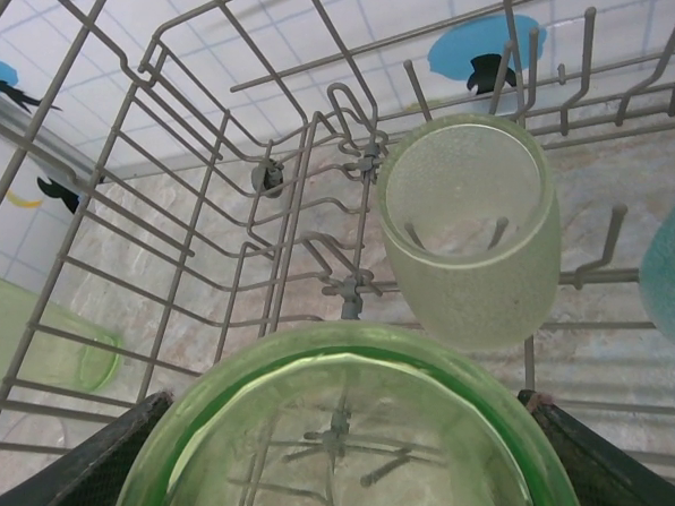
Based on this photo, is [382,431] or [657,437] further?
[657,437]

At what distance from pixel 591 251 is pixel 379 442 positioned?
23.8 cm

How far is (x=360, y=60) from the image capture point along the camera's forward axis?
0.384m

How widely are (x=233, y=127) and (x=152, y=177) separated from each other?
134mm

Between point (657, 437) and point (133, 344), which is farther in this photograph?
point (133, 344)

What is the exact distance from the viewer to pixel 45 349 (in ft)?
1.173

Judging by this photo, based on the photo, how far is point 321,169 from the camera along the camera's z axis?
394 millimetres

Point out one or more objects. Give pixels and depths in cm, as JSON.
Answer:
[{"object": "translucent green tumbler", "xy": [347, 431], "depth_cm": 9.0}]

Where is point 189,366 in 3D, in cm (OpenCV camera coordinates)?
(-12.8, 9.8, 38.1)

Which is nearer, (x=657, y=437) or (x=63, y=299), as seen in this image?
(x=657, y=437)

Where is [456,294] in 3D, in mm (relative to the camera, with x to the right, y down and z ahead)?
(44, 15, 162)

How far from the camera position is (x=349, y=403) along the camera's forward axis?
3.55 inches

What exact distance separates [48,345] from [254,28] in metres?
0.316

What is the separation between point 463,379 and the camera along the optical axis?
0.083 meters

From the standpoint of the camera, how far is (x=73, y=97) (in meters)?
0.512

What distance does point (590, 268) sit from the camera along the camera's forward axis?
0.873 feet

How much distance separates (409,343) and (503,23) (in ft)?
1.068

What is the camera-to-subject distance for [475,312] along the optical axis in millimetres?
174
